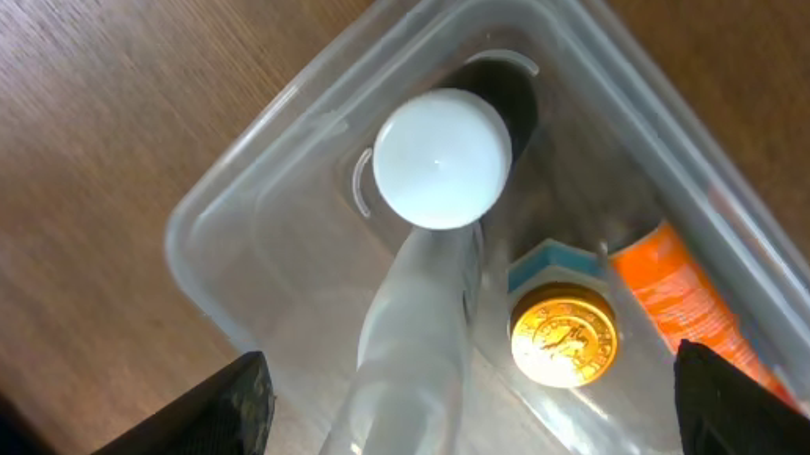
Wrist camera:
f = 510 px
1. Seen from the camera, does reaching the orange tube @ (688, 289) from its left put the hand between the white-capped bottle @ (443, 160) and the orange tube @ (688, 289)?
yes
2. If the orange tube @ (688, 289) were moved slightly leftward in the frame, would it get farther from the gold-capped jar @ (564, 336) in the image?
no
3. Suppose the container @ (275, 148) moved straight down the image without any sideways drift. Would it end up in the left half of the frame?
yes
